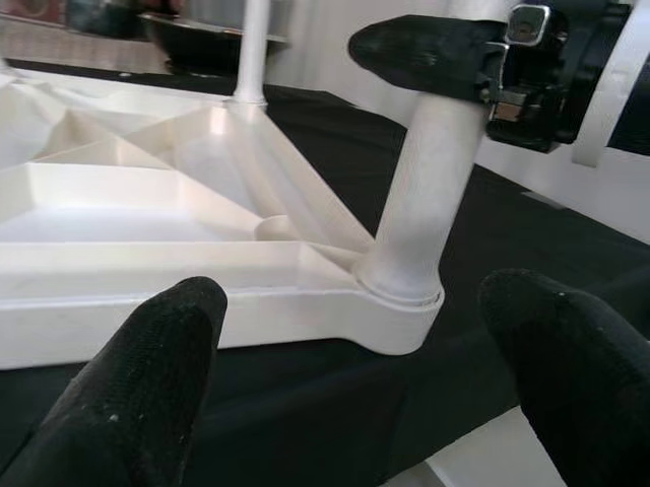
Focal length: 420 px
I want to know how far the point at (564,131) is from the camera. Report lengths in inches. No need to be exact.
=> 6 inches
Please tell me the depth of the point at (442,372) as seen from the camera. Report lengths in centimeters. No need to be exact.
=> 27 centimeters
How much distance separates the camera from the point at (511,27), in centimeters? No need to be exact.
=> 15 centimeters
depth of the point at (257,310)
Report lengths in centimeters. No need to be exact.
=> 21 centimeters
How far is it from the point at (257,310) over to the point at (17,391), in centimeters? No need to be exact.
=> 11 centimeters
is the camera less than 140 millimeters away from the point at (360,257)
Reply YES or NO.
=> NO
